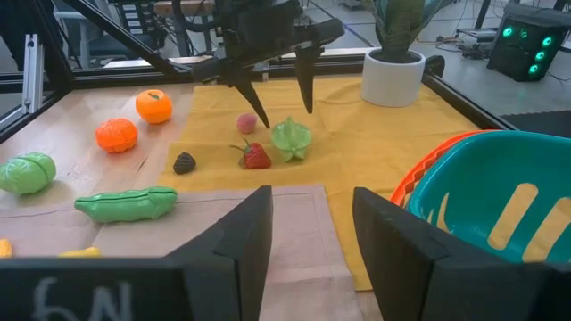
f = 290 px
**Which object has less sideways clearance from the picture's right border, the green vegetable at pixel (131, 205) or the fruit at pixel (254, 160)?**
the fruit

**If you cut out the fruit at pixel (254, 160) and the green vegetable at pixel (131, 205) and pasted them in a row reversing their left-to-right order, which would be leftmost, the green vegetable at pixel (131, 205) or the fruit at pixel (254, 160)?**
the fruit

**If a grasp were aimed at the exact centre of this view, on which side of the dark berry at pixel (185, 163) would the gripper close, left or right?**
right

